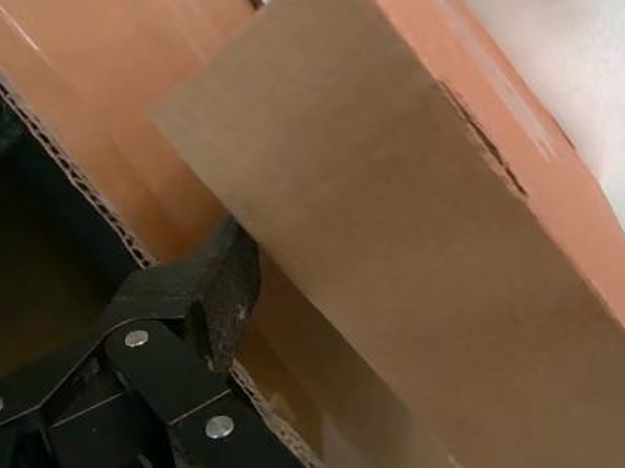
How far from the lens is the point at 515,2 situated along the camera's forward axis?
305 mm

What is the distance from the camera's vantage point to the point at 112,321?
12.1cm

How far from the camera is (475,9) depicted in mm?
308

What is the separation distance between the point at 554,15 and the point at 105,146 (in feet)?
0.756

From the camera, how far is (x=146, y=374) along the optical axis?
0.105m

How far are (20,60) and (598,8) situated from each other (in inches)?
10.18

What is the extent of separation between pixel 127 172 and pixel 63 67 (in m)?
0.032

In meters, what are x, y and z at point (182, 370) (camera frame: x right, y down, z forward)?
(-0.019, 0.021, 0.105)

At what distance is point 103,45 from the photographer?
202mm

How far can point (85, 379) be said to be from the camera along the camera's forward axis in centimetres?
11.2

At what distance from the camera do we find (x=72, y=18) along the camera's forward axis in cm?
19.6

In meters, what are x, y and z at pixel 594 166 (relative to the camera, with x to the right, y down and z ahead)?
(0.157, -0.038, 0.343)

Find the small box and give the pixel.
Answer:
[419, 215]

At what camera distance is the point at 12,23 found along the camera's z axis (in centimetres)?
17.4
